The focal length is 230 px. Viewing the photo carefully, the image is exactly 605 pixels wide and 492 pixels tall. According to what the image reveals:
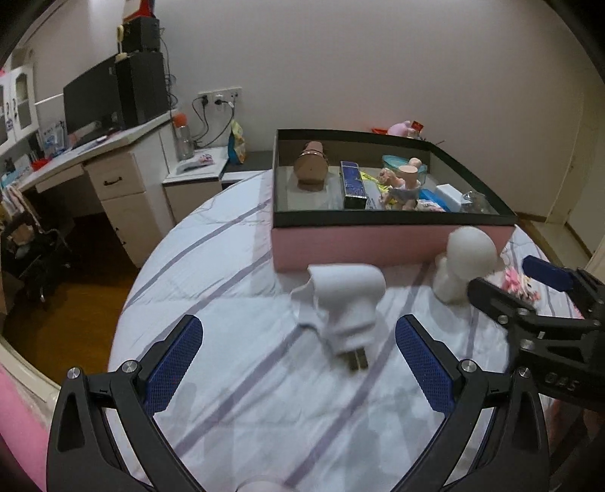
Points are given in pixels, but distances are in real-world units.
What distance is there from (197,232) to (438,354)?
231mm

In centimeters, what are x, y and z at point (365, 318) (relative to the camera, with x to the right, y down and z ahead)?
(4.1, 4.1, 13.0)

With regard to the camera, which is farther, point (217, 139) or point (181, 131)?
point (217, 139)

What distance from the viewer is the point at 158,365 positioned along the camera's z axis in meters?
0.065

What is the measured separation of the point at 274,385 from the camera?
126 millimetres

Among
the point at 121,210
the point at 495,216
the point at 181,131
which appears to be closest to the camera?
the point at 495,216

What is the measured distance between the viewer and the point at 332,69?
3.109 feet

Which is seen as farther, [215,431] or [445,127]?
[445,127]

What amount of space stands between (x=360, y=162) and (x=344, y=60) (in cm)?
102.2

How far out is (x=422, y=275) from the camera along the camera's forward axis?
193 millimetres

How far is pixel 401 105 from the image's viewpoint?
42.34 inches

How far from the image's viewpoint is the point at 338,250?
0.185 metres

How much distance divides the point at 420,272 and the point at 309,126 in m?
1.208

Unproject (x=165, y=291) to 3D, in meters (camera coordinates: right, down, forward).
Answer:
(-0.111, 0.036, 0.173)

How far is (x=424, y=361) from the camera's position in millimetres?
75

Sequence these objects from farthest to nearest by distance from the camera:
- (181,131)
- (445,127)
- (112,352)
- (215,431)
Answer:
1. (445,127)
2. (181,131)
3. (112,352)
4. (215,431)

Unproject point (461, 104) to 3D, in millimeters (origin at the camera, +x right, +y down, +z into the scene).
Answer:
(1080, -948, 1011)

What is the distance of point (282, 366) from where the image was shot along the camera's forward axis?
0.445 ft

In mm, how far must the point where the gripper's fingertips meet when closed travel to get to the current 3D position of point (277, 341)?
35

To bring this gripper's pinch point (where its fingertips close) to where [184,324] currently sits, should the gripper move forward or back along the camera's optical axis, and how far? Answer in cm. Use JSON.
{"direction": "back", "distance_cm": 3.9}

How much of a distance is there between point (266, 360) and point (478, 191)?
12.85 inches

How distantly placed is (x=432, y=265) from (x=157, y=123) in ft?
3.815

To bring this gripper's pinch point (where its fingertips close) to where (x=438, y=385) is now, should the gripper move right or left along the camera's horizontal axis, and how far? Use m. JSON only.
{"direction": "right", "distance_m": 0.051}

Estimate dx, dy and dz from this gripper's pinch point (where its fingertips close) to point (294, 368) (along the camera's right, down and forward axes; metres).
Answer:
(-0.001, 0.041, 0.004)

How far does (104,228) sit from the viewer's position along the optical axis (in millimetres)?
1405

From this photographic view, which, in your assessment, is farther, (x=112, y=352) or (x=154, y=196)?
(x=154, y=196)

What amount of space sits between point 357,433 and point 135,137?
3.399 feet
